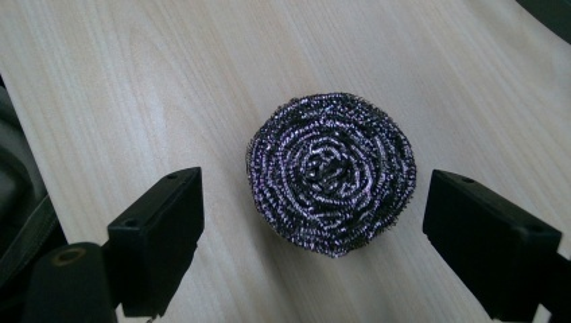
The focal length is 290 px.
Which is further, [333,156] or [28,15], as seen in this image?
[28,15]

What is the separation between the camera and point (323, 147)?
10.0 cm

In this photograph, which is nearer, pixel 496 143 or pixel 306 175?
pixel 306 175

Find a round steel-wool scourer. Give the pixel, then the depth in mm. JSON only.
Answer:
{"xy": [331, 174], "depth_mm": 97}

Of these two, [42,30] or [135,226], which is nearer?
[135,226]

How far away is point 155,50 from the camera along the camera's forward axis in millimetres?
143

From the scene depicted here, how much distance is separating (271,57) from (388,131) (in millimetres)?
70

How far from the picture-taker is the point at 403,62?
139 mm

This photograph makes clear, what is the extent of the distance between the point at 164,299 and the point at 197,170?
0.123ft

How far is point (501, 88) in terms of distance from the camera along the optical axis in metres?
0.136

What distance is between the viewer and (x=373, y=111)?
0.342 feet

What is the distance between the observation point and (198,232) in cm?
9.1

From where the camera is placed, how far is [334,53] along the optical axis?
0.140 meters

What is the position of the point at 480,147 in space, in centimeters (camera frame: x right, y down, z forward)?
(9.0, -0.6, 13.4)

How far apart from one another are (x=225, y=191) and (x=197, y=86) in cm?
5.2

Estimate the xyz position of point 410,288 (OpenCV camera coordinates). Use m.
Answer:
(0.056, 0.057, 0.130)

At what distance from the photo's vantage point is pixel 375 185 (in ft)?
0.320

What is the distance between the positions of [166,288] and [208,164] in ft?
0.239
